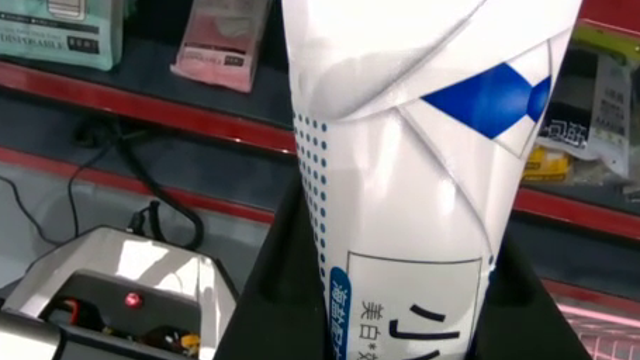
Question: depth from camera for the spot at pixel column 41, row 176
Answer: approximately 119.3 centimeters

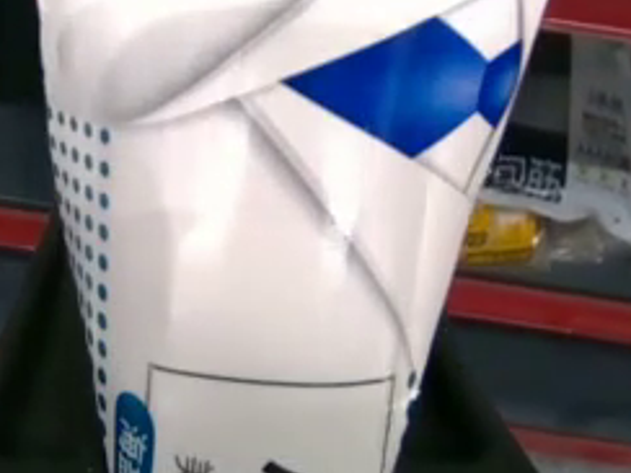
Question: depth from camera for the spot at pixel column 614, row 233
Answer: approximately 70.9 centimeters

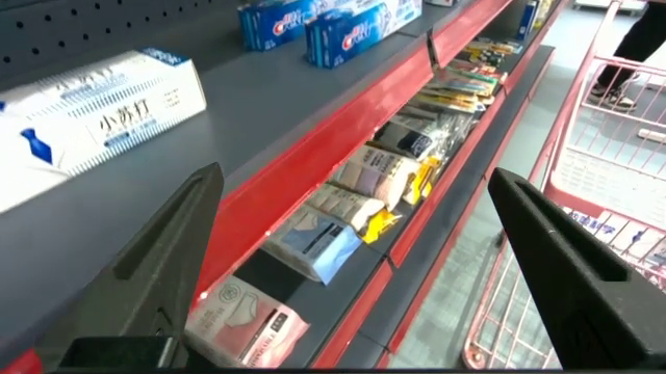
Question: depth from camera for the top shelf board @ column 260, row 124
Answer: approximately 26.0 centimeters

